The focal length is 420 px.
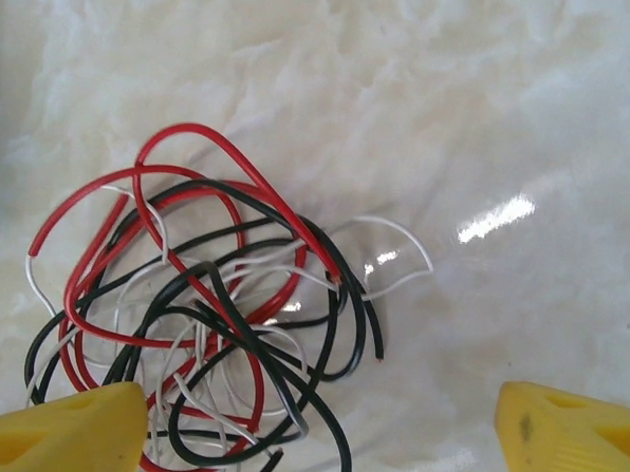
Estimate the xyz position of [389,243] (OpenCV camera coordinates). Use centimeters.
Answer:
(2.9, 0.3, 16.4)

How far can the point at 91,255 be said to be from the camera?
0.191 metres

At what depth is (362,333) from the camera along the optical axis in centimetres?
15.8

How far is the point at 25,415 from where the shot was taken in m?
0.073

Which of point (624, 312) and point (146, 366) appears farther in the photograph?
point (146, 366)

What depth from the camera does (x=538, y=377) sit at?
0.151 metres

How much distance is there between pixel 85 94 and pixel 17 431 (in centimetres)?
17.4

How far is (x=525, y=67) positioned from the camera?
0.503ft

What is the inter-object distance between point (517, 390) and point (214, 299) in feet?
0.370

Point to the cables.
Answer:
[209, 305]

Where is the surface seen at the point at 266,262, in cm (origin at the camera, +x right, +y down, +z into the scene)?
(-2.0, 1.1, 17.7)

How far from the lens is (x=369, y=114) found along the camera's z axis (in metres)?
0.167

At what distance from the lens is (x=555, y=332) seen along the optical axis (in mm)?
150

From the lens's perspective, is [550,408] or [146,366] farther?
[146,366]

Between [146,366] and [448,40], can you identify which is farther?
[146,366]

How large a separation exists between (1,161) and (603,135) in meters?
0.269

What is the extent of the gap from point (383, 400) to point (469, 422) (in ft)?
0.110

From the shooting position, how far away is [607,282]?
0.146 m
